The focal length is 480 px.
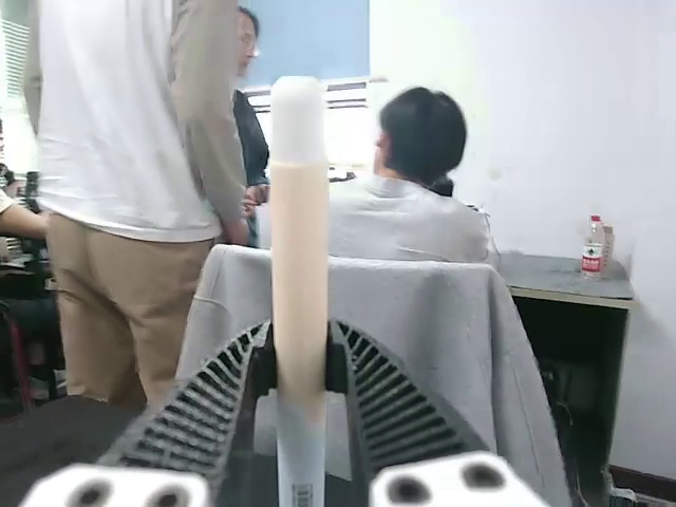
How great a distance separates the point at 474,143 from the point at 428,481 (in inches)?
76.45

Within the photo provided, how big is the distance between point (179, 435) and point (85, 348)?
3.715ft

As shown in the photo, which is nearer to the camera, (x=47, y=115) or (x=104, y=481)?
(x=104, y=481)

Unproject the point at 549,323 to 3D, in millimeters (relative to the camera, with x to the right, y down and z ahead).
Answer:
(743, 256, 1640)

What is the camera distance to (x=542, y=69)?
1.72 metres

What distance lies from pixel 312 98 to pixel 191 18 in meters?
0.84

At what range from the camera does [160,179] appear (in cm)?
91.2

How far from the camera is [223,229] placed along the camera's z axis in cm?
101.0

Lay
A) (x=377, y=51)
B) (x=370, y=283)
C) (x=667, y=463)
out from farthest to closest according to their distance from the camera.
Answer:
(x=377, y=51)
(x=667, y=463)
(x=370, y=283)

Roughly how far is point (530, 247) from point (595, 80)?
2.014 feet

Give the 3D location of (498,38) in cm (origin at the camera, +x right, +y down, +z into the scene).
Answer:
(61.6, -77.9, 178.5)

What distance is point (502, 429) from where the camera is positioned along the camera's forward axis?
0.65m

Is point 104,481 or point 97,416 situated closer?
point 104,481

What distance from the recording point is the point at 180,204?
929mm

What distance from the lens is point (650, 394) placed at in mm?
1511

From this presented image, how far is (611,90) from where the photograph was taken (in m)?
1.62

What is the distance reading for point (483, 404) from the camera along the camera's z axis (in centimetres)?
63.7

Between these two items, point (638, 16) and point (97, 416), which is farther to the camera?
point (638, 16)

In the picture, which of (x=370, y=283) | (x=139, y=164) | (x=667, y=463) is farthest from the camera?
(x=667, y=463)

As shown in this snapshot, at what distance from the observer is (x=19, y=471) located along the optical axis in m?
0.58

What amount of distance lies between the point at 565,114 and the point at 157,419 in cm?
189.6

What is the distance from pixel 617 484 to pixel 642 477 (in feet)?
0.26

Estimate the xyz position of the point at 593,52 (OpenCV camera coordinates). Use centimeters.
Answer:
(88.7, -66.7, 163.2)
